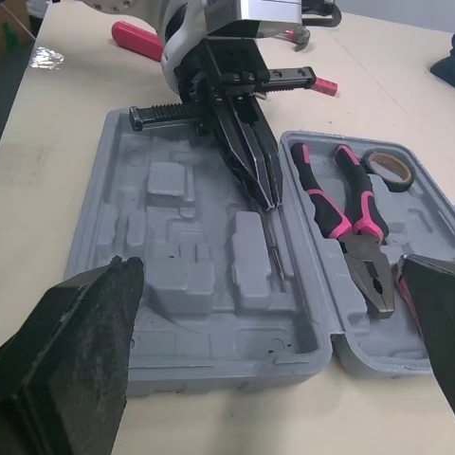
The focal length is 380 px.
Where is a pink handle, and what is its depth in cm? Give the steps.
Location: (133, 38)
Edge pixels: (133, 50), (141, 29)
Size in the image = √((141 - 133)² + (50 - 29)²) = 22 px
Real size ≈ 2.2 cm
Distance = focal length × real size / size in the image = 380 × 2.2 / 22 = 38.0 cm
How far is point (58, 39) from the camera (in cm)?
36.8
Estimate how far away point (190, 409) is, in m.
0.156
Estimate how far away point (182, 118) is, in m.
0.248
